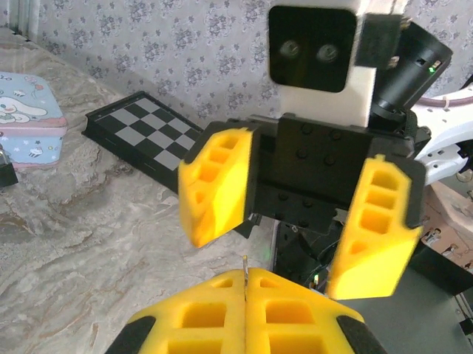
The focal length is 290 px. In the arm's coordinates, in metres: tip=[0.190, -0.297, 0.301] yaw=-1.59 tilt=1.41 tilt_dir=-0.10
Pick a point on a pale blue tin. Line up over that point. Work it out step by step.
Pale blue tin: at (29, 122)
Where the gripper would land: below the picture
Offset right in the picture: about -0.216 m
Offset up in the picture: about 0.293 m
Picture right, in the arm's axes = (cos(yaw), sin(yaw)) = (cos(-1.59), sin(-1.59)) = (-0.019, -1.000)
Picture up, in the arm's axes = (-sin(yaw), cos(yaw)) = (1.000, -0.019)
Move = offset right * picture right + offset up * picture up = -0.216 * (-0.019, -1.000) + 0.293 * (1.000, -0.019) = (0.297, 0.210) m
New position = tip + move = (0.190, -0.297) + (0.297, 0.210) = (0.487, -0.087) m
Length of the move = sqrt(0.297^2 + 0.210^2) = 0.364 m
Lined up to begin with (within 0.02 m)? 0.364 >= 0.02, so no
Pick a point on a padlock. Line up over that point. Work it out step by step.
Padlock: at (6, 171)
Where the gripper would land: below the picture
Offset right in the picture: about -0.216 m
Offset up in the picture: about 0.247 m
Picture right, in the arm's axes = (cos(yaw), sin(yaw)) = (cos(-1.59), sin(-1.59)) = (-0.019, -1.000)
Picture up, in the arm's axes = (-sin(yaw), cos(yaw)) = (1.000, -0.019)
Move = offset right * picture right + offset up * picture up = -0.216 * (-0.019, -1.000) + 0.247 * (1.000, -0.019) = (0.251, 0.211) m
New position = tip + move = (0.190, -0.297) + (0.251, 0.211) = (0.441, -0.086) m
Length of the move = sqrt(0.251^2 + 0.211^2) = 0.328 m
Lined up to begin with (within 0.02 m)? 0.328 >= 0.02, so no
